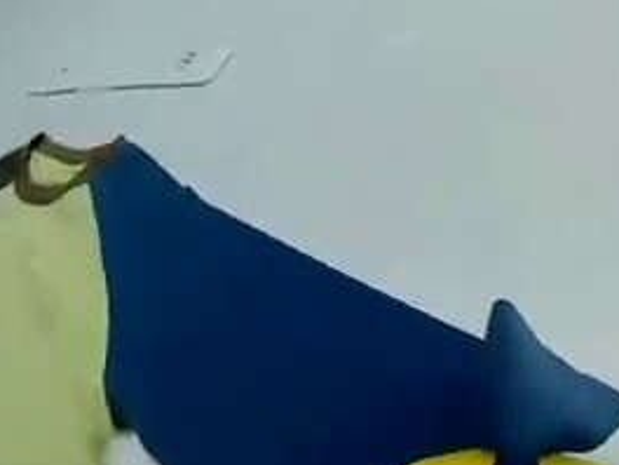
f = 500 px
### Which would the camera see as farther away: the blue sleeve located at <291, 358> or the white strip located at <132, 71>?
white strip

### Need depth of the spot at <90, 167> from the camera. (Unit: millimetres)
370

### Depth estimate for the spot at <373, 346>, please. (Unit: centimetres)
22.5

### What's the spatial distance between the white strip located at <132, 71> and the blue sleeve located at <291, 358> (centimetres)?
36.6

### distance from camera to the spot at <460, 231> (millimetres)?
260

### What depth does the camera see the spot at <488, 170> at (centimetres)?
28.3

